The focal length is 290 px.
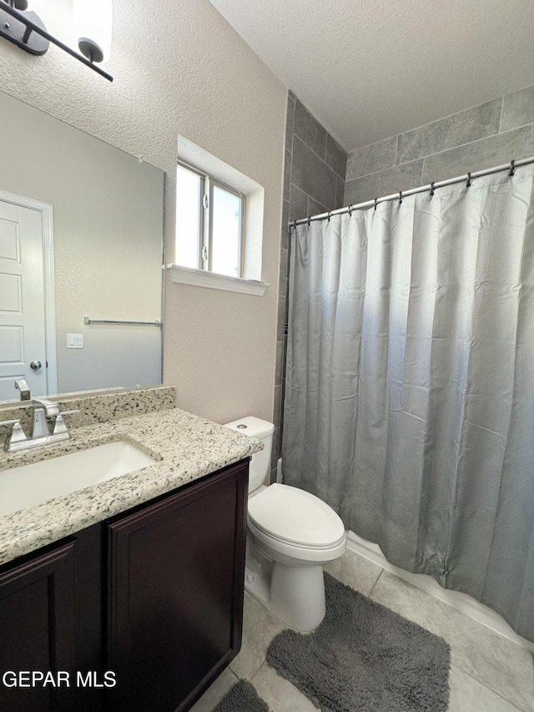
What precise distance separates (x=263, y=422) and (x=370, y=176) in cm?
188

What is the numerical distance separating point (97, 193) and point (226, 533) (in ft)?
3.93

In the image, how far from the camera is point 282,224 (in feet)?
5.69

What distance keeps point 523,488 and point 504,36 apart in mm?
1951

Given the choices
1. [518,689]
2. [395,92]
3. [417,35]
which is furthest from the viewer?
[395,92]

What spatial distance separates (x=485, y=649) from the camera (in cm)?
117

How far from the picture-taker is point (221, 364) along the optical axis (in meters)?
1.48

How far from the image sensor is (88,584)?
2.00 ft

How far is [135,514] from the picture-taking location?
2.13 feet

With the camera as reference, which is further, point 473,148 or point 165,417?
point 473,148

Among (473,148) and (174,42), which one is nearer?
(174,42)

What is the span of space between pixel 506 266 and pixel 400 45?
3.78ft

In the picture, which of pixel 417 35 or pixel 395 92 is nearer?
pixel 417 35

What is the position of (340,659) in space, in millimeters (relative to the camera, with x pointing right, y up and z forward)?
(278, -1156, 1109)

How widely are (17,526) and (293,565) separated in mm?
1030

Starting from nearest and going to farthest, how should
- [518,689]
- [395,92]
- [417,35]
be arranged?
[518,689] → [417,35] → [395,92]

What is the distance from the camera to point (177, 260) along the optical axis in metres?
1.43

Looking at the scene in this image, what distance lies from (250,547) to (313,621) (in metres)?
0.40

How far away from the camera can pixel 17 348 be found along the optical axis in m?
0.86

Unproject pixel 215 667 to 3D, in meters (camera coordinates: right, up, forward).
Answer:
(-0.16, -0.99, 0.93)

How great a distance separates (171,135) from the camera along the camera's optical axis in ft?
3.83

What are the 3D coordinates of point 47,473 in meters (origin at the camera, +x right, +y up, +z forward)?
(-0.61, -0.33, 0.81)

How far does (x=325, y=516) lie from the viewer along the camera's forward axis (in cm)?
128
